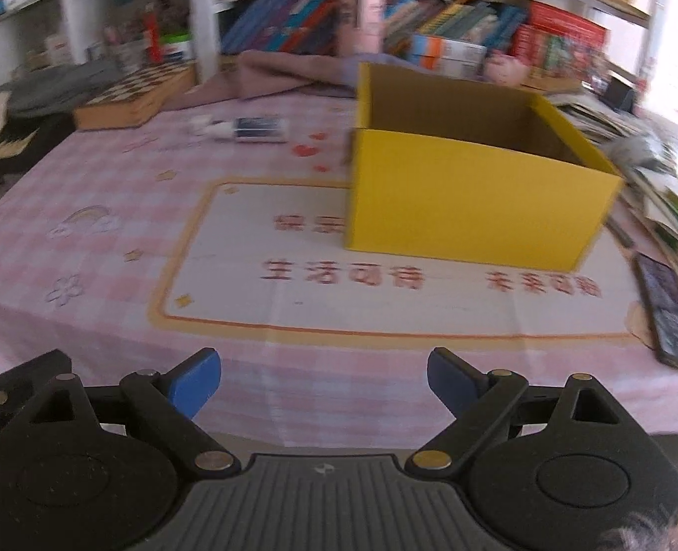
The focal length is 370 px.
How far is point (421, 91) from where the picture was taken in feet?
1.364

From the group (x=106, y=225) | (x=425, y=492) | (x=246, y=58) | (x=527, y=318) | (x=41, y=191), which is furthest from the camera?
(x=246, y=58)

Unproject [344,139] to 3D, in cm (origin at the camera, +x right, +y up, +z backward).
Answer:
(0.9, 19.0, -49.5)

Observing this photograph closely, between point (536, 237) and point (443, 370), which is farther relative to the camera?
point (536, 237)

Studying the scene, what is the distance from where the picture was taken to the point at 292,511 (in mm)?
45

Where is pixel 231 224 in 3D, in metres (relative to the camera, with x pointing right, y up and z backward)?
(-0.106, 0.050, -0.353)

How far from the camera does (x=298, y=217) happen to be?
0.367m

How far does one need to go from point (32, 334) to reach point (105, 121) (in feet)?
1.362

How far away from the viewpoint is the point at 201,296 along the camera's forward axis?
0.954ft

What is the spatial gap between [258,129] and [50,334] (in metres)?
0.353

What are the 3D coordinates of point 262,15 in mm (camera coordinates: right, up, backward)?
(-157, 552, -636)

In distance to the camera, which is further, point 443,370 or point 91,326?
point 91,326

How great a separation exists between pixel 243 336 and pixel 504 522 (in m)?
0.246

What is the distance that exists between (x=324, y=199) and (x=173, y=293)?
18.6cm

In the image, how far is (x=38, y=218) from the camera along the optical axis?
349 millimetres

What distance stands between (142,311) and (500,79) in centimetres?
71.3

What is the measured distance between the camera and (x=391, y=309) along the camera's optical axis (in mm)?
295

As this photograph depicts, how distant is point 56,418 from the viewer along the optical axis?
0.195ft

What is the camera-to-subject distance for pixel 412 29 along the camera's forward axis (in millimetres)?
635

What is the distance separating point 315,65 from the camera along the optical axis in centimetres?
58.1

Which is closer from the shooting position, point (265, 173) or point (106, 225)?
point (106, 225)

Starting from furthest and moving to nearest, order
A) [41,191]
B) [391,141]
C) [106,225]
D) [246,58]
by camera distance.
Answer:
1. [246,58]
2. [41,191]
3. [106,225]
4. [391,141]

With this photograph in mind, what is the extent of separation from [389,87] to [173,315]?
36.0 cm
